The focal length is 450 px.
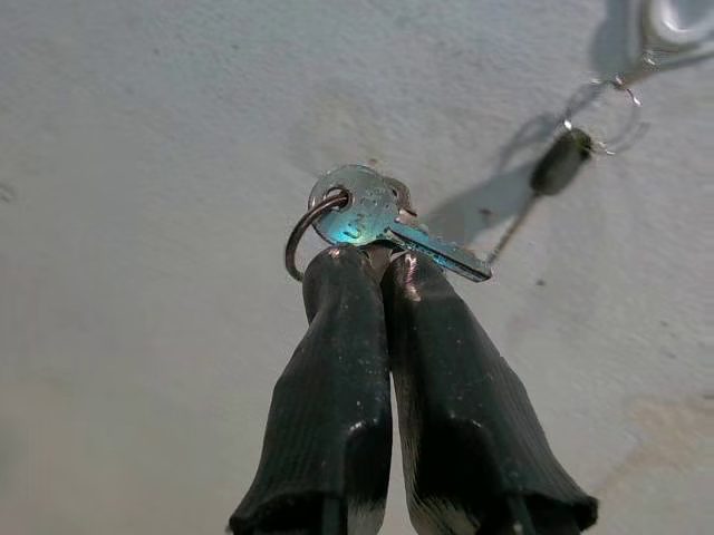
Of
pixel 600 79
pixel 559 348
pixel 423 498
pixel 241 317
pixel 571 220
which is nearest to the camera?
pixel 423 498

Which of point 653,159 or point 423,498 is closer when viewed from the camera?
point 423,498

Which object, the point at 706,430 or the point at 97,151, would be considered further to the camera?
the point at 97,151

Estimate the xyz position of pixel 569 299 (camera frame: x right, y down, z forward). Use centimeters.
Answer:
(12.2, 2.3, 25.7)

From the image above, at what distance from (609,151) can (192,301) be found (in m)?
0.284

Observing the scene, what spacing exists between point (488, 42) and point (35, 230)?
0.348 m

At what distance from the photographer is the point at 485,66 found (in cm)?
22.3

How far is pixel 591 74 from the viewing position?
0.212 meters

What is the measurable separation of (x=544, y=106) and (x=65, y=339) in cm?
40.8

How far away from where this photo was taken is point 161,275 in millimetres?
332

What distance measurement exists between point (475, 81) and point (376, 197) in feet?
0.495

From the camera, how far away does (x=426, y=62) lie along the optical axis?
9.06 inches

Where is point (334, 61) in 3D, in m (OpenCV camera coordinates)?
(-0.012, -0.107, 0.242)

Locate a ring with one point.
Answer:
(295, 236)

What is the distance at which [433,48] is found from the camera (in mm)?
226

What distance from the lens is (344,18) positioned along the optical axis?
0.233 meters

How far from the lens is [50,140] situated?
30.9 centimetres

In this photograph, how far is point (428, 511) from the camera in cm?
6.7
